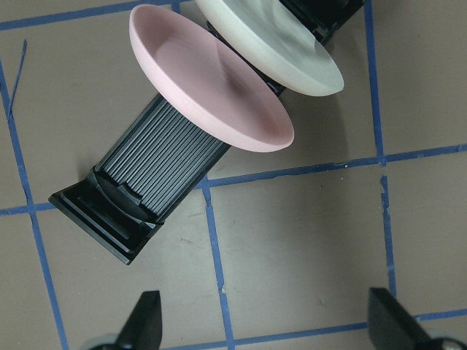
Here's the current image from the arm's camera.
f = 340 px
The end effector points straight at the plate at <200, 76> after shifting 5.2 centimeters left and 14.1 centimeters up.
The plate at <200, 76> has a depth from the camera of 36.4 centimeters.
